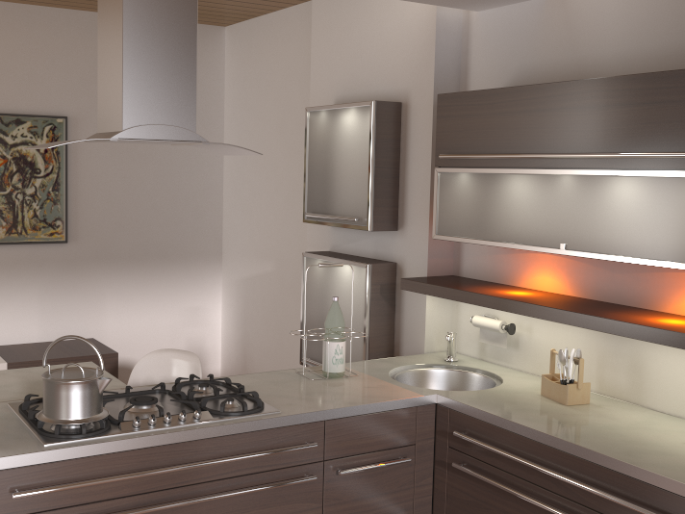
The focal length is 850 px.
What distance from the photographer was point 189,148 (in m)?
5.77

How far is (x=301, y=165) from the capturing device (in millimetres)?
5047

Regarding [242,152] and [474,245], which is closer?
[242,152]

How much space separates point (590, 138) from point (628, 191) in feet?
0.76

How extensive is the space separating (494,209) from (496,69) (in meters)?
0.74

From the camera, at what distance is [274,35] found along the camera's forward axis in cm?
526

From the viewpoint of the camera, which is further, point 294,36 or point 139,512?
point 294,36

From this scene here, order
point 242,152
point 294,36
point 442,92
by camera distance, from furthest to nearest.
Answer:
point 294,36 > point 442,92 > point 242,152

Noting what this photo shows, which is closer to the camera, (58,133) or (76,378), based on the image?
(76,378)

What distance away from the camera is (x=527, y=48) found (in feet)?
11.6

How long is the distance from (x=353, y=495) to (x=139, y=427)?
0.85 metres

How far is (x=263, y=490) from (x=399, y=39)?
7.22 feet

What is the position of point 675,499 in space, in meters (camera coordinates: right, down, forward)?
(0.90, 0.66, 2.39)

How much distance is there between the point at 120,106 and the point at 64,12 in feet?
9.90

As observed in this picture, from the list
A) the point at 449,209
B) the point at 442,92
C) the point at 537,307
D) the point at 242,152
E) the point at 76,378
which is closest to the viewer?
the point at 76,378

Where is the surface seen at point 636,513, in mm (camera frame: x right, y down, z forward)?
(833, 728, 2492)

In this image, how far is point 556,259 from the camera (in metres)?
3.44

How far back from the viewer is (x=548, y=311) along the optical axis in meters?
3.08

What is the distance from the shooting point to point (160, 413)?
8.93ft

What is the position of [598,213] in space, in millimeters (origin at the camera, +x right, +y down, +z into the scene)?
(846, -145, 2877)

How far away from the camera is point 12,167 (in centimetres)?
512

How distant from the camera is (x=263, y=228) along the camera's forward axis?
5.47m

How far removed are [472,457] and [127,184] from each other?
11.0 feet
